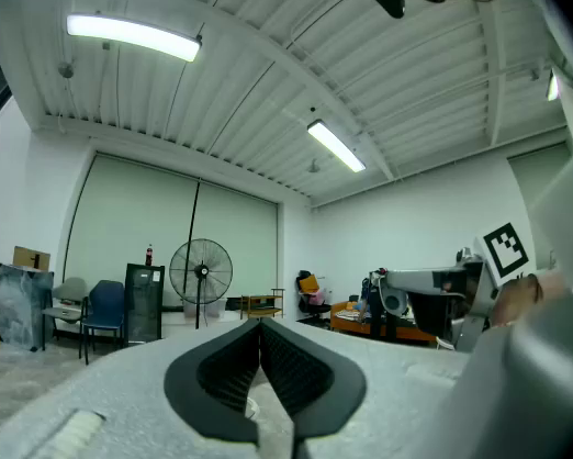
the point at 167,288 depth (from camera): 1.88 meters.
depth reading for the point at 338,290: 3.39 meters.
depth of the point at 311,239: 3.98 meters.
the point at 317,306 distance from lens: 3.08 meters.
